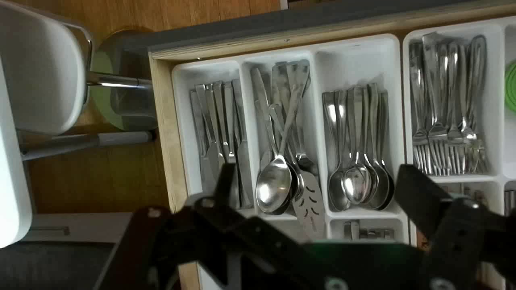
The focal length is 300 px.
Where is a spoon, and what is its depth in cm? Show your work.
Position in the image: (339, 199)
Opposite edges: (338, 91), (343, 210)
Apparent span = √((343 - 338)² + (210 - 91)²) = 119 px
Physical span ≈ 19.4 cm
Distance = focal length · physical span / apparent span = 300 · 19.4 / 119 = 48.9 cm
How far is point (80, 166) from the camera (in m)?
1.68
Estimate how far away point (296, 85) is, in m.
0.50
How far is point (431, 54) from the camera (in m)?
0.44
